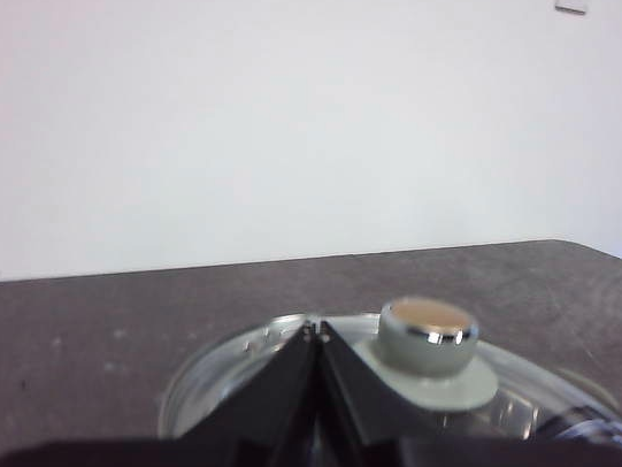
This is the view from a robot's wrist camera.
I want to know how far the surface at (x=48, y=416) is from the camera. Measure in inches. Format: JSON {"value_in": 18.1}
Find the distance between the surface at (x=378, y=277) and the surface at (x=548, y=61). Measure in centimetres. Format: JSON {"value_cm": 57.2}
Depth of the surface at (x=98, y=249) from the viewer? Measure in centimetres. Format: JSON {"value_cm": 78.1}
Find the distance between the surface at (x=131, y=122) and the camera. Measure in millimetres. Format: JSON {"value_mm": 751}
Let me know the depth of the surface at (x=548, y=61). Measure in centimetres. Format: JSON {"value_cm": 102.9}
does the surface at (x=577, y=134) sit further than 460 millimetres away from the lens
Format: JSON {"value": true}
